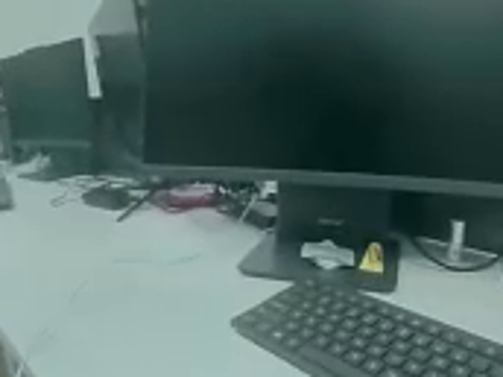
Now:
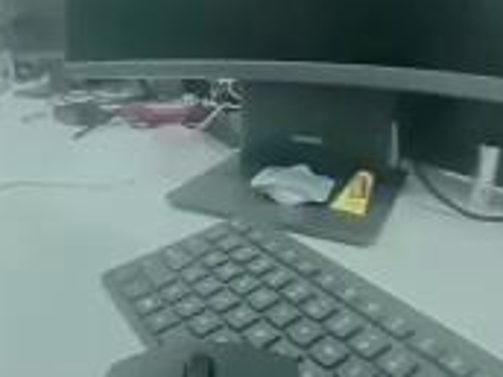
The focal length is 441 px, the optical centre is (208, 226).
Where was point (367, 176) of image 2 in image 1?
[377, 246]
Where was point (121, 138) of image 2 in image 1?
[161, 221]
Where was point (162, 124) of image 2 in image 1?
[191, 208]
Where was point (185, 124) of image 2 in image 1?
[212, 208]
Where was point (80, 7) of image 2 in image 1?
[159, 122]
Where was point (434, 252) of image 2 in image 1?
[434, 293]
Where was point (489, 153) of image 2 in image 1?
[458, 226]
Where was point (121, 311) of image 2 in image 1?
[258, 342]
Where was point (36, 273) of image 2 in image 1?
[173, 325]
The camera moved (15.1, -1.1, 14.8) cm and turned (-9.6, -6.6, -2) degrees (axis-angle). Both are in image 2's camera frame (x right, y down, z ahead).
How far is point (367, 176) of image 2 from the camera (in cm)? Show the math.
Match in image 1: (377, 246)
Lens distortion: too large to triangulate
Depth by eye ≈ 42.4 cm
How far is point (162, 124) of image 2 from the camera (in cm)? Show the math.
Match in image 1: (191, 208)
Lens distortion: small
Without the rotation = (191, 208) rotated by (9.6, 6.6, 2) degrees = (244, 133)
Shift in x = 244 - 162 = 82 px
Pixels from centre = 244 - 208 = 36 px
Depth = (focal length · move right - pixels from centre · move ahead) / shift = (441 · 15.1 - 36 · 14.8) / 82 = (6659.1 - 532.8) / 82 = 6126.3 / 82 = 74.7 cm
